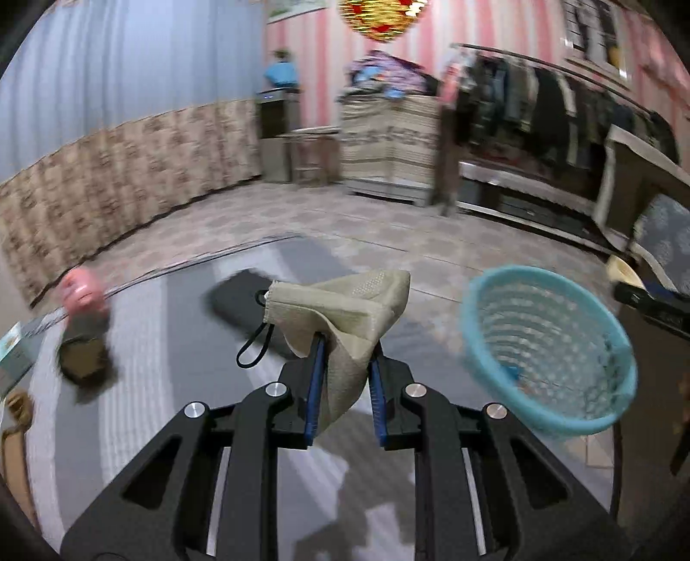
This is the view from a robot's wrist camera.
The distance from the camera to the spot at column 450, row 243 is 1.5 meters.
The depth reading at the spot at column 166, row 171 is 1.9 meters.
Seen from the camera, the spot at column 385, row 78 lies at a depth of 1.6 meters.
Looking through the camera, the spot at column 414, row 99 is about 1.6 meters away.
